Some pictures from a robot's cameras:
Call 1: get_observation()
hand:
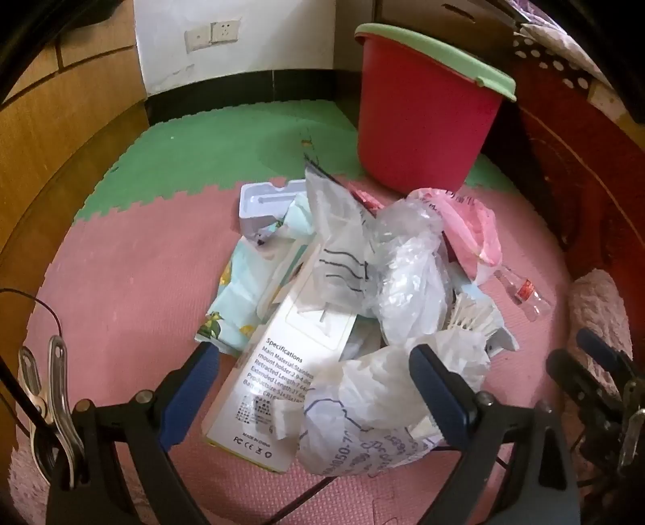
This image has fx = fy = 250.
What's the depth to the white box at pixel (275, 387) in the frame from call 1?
126 millimetres
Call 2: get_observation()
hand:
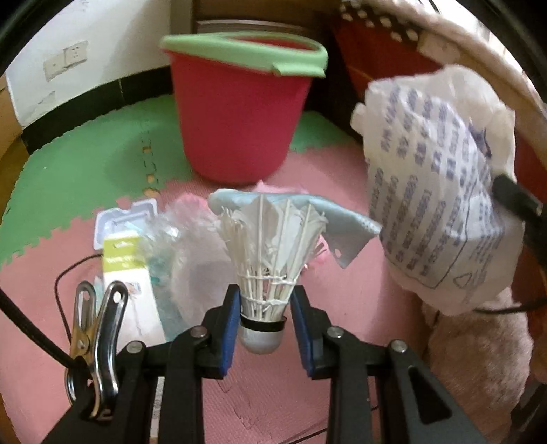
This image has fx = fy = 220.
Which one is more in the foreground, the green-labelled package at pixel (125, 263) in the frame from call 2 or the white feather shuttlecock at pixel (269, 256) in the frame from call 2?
the white feather shuttlecock
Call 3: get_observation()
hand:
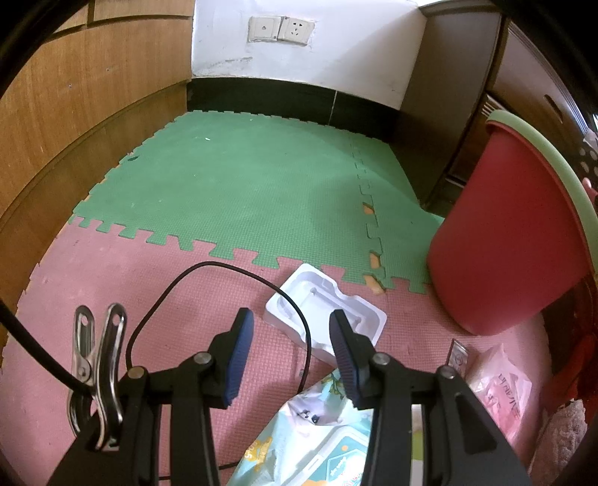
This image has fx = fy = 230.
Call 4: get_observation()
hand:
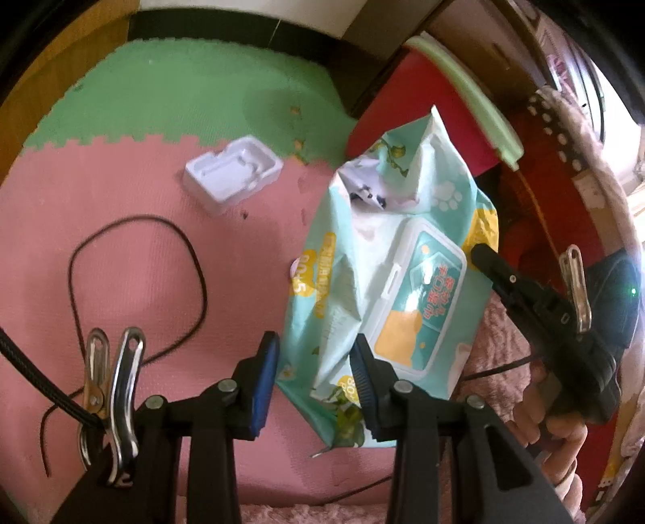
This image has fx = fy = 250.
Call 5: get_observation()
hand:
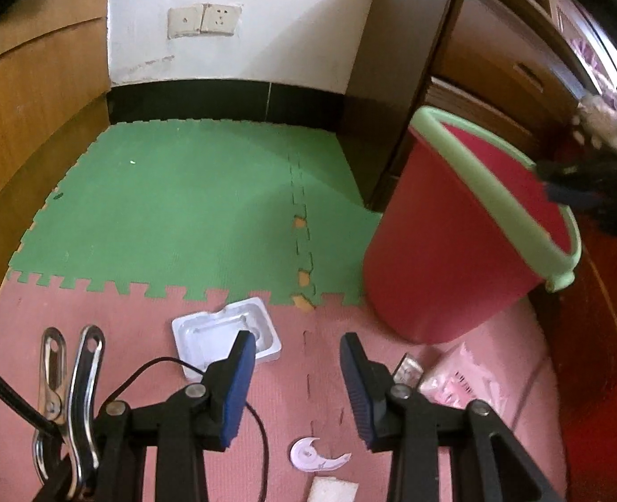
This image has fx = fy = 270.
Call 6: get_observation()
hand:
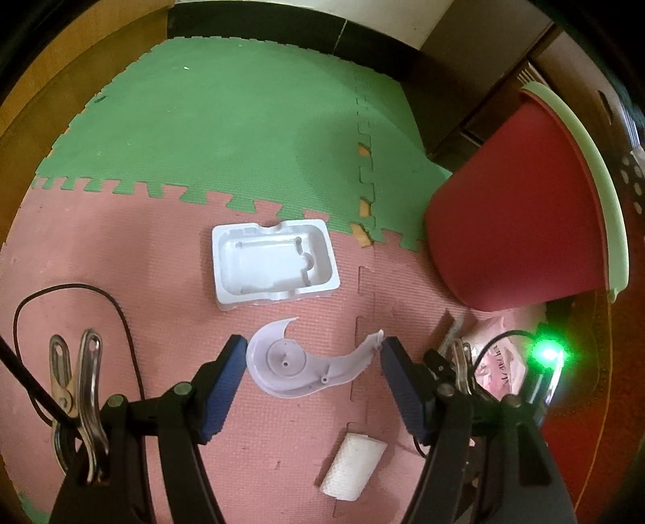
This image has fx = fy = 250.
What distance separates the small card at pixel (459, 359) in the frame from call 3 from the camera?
223 millimetres
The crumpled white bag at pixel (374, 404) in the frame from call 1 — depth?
99 millimetres
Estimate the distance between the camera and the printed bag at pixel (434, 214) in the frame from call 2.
92 millimetres
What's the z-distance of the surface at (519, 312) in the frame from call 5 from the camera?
455 millimetres
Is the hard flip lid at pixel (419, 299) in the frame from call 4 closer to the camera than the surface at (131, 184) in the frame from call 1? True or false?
true
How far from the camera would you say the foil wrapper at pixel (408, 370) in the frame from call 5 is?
328 millimetres
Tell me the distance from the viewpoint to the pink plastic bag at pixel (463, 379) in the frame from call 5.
274 millimetres
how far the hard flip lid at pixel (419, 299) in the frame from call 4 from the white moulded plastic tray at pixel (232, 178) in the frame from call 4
266 millimetres
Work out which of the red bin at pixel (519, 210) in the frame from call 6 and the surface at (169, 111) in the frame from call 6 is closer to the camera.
the red bin at pixel (519, 210) in the frame from call 6
